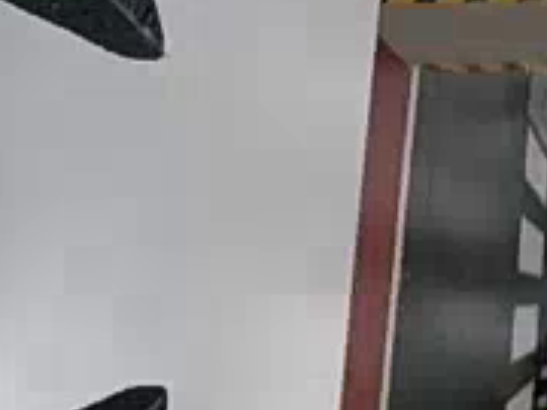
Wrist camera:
am i right that point x=414, y=180 is further from camera than point x=65, y=381
Yes.
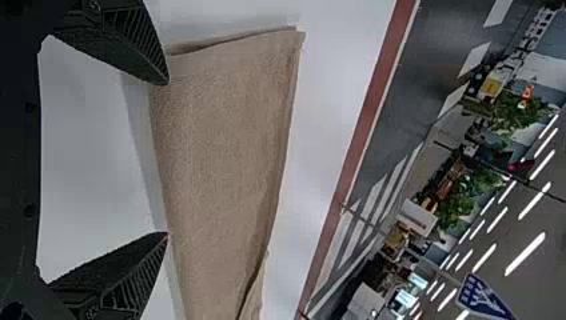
am i right that point x=248, y=39 is further from camera than point x=268, y=200
No.
